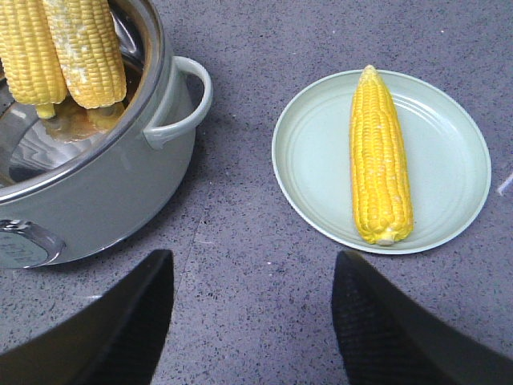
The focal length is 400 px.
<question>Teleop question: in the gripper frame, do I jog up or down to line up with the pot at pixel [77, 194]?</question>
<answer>down</answer>
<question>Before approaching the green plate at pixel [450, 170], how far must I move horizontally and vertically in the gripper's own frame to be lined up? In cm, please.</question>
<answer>right by 18.1 cm and down by 5.5 cm</answer>
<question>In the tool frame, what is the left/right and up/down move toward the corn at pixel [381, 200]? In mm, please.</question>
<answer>right by 102 mm and down by 60 mm</answer>
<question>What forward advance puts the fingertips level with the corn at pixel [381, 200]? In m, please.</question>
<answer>0.191 m</answer>
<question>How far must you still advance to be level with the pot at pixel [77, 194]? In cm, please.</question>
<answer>14.3 cm</answer>
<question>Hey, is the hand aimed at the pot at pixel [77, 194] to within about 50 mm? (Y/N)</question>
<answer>N</answer>
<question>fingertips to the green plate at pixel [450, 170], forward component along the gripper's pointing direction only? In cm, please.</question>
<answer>24.8 cm</answer>
